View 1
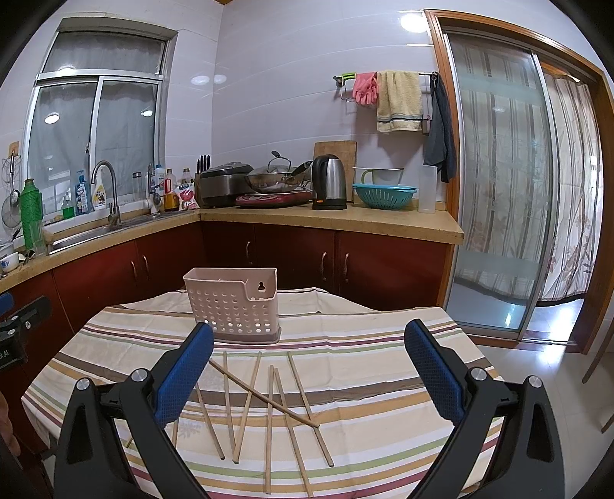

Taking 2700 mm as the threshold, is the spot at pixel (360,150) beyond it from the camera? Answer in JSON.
{"answer": false}
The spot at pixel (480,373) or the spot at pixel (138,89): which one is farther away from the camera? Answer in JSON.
{"answer": "spot at pixel (138,89)"}
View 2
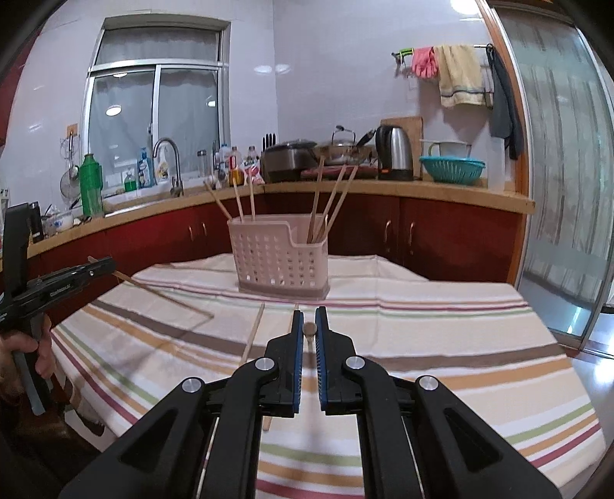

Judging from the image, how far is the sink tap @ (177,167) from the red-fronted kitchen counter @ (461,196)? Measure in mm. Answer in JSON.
{"answer_mm": 1410}
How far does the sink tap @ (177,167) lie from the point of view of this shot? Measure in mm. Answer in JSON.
{"answer_mm": 1205}
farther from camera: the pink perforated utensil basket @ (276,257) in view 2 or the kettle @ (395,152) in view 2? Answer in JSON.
{"answer": "kettle"}
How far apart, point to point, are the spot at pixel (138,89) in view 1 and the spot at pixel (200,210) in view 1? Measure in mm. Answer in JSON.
{"answer_mm": 1242}
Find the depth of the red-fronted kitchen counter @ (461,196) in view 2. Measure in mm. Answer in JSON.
{"answer_mm": 526}
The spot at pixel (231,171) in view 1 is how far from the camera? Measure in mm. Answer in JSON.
{"answer_mm": 1195}
